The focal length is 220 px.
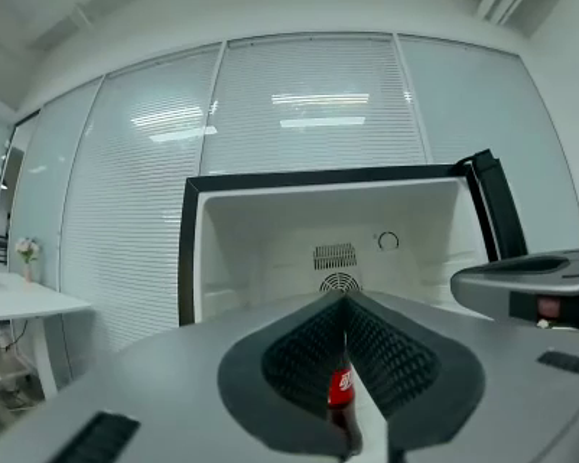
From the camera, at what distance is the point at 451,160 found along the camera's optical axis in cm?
81.6

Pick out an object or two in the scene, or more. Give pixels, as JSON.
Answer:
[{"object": "bottle", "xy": [341, 390]}]

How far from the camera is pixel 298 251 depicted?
469 mm

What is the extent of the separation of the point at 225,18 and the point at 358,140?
135.9cm

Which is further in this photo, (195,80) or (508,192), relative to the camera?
(195,80)

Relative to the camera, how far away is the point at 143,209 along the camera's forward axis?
107.5cm

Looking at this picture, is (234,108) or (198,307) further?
(234,108)

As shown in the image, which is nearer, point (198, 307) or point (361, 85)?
point (198, 307)

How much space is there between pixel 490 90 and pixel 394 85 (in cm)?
65.7

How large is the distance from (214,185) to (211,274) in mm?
115

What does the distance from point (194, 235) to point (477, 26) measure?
84.02 inches

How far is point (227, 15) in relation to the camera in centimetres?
110.5

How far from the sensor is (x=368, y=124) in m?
0.906

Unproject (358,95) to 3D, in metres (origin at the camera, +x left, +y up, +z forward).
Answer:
(-0.333, 0.686, 0.923)

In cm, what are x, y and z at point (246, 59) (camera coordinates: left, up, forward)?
(30.8, 98.2, 105.3)

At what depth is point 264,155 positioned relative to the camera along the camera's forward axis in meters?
0.985

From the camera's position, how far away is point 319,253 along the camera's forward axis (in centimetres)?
46.5

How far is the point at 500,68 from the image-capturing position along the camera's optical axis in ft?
2.436
